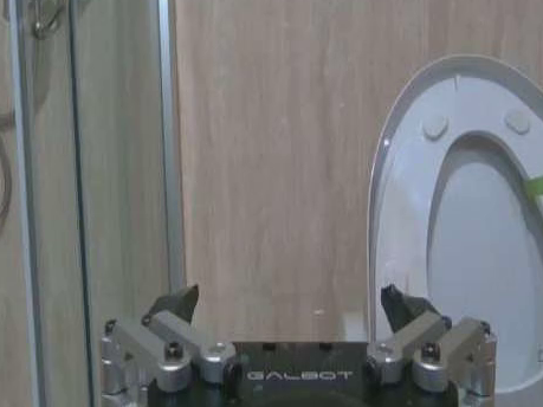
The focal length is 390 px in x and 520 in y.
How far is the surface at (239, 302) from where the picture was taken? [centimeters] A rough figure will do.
92 centimeters
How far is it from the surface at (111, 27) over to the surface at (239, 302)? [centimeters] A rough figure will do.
52 centimeters
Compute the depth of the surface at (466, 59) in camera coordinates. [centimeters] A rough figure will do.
67 centimeters
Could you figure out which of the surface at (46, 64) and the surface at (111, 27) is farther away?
the surface at (111, 27)
